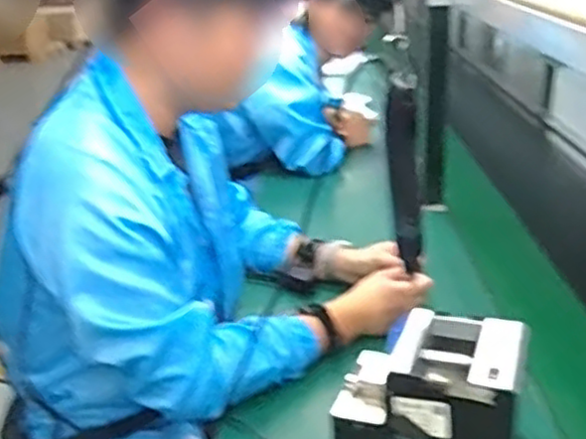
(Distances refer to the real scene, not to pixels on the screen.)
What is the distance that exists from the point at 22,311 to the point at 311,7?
1.190 m

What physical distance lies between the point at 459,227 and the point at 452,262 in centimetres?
9.8

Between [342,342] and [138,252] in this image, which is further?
[342,342]

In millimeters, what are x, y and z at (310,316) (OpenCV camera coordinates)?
(24, 132, 962)

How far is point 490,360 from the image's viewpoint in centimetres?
69.1

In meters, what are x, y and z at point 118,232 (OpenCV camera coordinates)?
(-0.198, 0.015, 0.809)

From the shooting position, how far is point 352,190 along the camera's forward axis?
5.647ft

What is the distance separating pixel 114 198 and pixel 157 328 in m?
0.156

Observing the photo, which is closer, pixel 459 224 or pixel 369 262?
pixel 369 262

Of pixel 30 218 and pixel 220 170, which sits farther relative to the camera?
pixel 220 170

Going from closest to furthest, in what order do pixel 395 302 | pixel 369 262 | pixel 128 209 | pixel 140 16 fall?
pixel 128 209 → pixel 140 16 → pixel 395 302 → pixel 369 262

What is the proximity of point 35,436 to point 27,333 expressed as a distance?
0.165 m

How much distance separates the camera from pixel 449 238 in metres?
1.451

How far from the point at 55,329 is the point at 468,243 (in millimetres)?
851

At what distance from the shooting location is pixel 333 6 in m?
1.819

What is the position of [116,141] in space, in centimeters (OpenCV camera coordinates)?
(-20.9, -9.2, 84.6)

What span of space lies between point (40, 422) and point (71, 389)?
9.1 centimetres

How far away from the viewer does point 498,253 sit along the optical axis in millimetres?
1420

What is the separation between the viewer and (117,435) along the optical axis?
100.2 centimetres

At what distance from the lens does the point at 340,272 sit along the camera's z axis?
3.791 feet

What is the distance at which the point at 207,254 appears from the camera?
1005 mm

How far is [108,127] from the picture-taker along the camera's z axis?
2.786 feet

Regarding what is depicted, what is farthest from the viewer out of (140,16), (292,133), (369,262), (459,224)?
(292,133)
